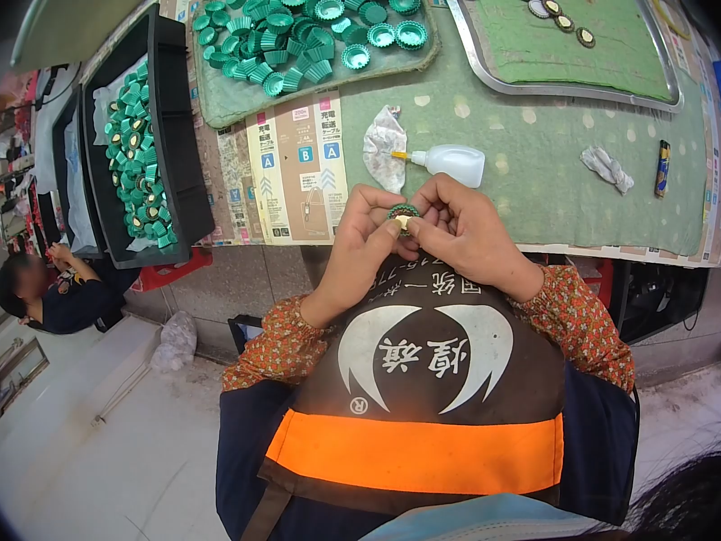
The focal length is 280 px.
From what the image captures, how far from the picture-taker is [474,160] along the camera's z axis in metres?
0.257

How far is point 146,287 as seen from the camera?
1074mm

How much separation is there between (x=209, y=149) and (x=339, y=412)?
411 mm

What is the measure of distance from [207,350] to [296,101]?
6.716 feet

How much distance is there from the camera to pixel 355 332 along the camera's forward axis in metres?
0.265

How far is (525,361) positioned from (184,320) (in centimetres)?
214.8

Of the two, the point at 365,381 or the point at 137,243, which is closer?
the point at 365,381

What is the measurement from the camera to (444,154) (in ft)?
0.872

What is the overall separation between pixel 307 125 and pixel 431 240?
21.5cm

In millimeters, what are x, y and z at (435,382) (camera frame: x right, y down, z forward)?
(64, 95, 216)

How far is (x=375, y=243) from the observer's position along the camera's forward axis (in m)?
0.250

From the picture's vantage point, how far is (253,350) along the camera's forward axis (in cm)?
34.8

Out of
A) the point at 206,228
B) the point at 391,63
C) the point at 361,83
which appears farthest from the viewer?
the point at 206,228

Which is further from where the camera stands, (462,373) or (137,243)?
(137,243)

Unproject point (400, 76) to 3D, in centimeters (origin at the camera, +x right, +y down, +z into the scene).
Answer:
(4.6, -21.9, 25.7)

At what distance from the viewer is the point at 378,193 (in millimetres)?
274

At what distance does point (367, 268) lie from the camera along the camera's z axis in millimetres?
259

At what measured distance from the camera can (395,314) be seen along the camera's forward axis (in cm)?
27.2

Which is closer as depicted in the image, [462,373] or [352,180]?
[462,373]

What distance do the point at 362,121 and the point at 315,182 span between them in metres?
0.099

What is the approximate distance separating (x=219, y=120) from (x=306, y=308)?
29.8 cm

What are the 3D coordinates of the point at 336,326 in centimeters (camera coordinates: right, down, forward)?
(-3.0, 6.9, 33.7)

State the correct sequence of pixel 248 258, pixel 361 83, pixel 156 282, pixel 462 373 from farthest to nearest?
pixel 248 258 > pixel 156 282 > pixel 361 83 > pixel 462 373
